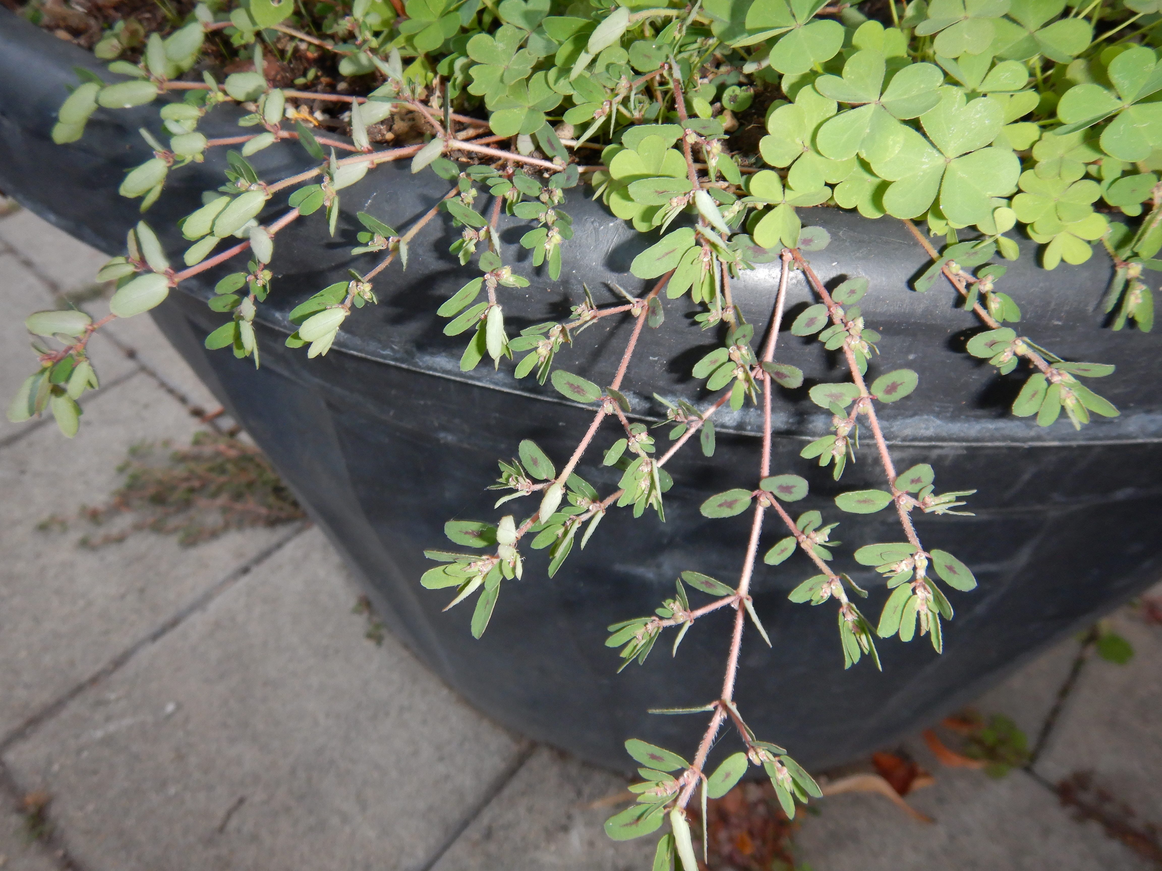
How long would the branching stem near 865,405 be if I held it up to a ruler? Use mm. At full length, the branching stem near 865,405 measures close to 64 mm.
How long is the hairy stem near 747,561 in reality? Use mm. Lengthwise, the hairy stem near 747,561 comes in at around 108 mm.
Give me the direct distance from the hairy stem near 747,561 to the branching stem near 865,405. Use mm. Taking depth into account, the hairy stem near 747,561 and the branching stem near 865,405 are 39 mm apart.
